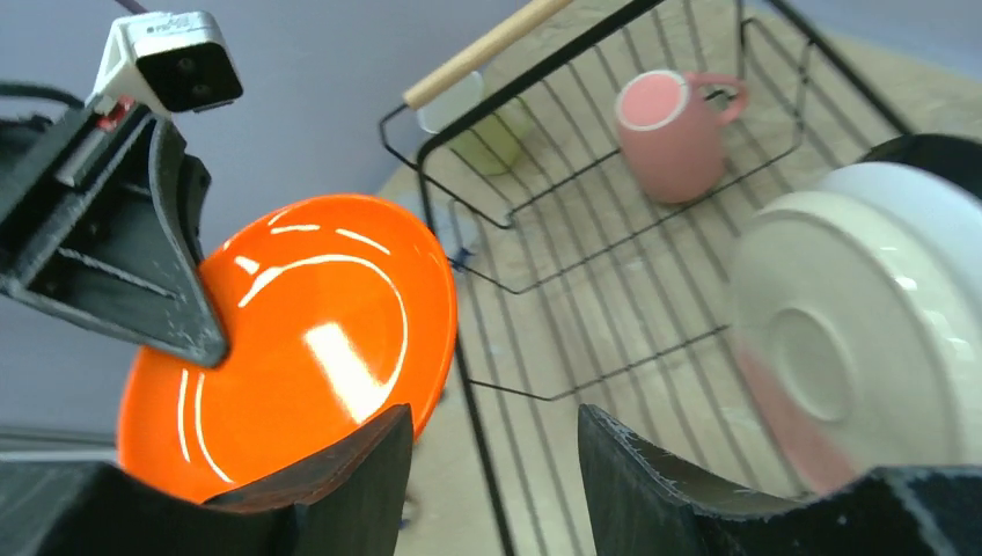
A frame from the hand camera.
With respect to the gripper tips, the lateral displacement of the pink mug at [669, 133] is 13.9 centimetres to the right.
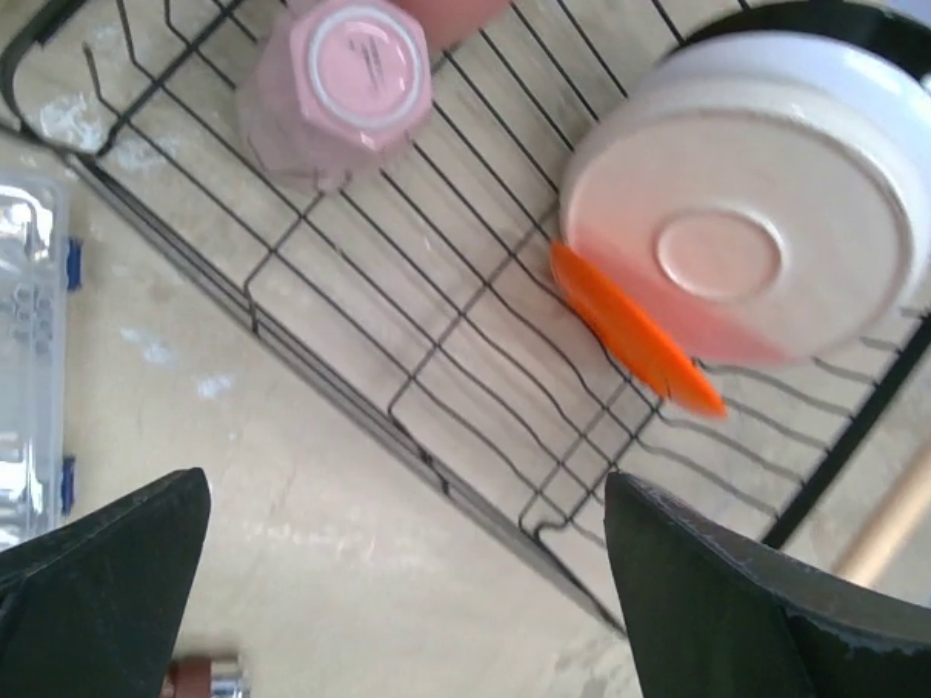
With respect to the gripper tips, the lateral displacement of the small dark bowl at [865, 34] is 21.2 centimetres to the right.
